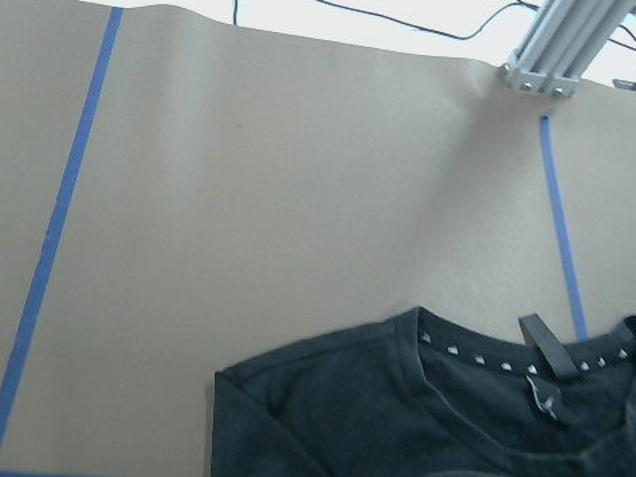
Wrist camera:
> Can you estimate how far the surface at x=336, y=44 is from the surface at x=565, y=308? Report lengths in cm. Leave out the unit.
31.3
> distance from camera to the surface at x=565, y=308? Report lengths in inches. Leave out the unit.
19.2
